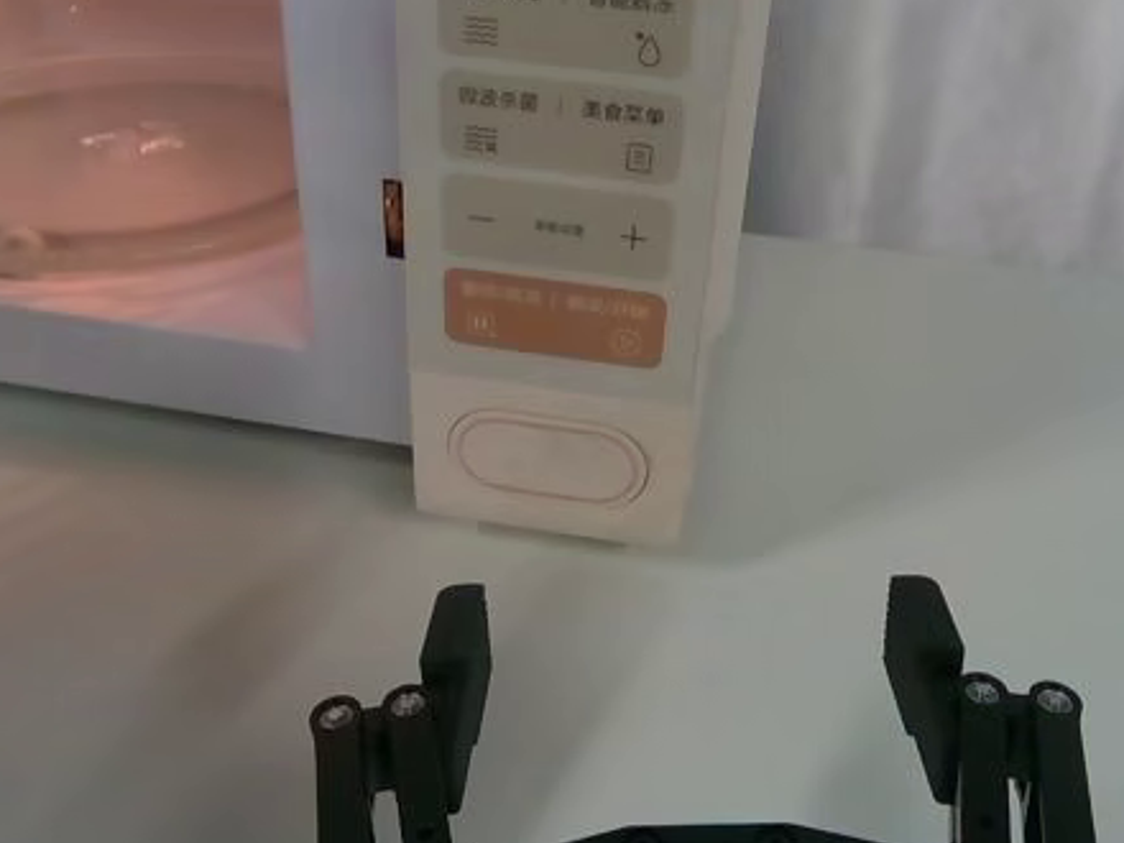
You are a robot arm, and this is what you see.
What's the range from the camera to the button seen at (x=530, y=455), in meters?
0.284m
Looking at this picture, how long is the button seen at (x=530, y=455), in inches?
2.2in
